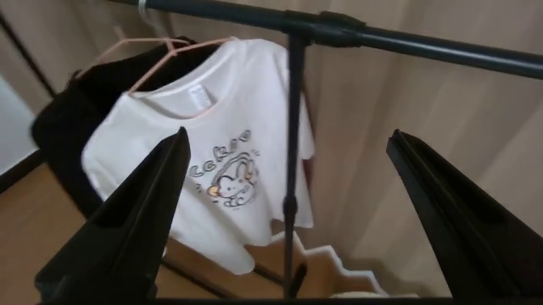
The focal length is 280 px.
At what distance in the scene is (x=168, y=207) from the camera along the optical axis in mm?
116

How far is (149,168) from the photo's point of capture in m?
0.113
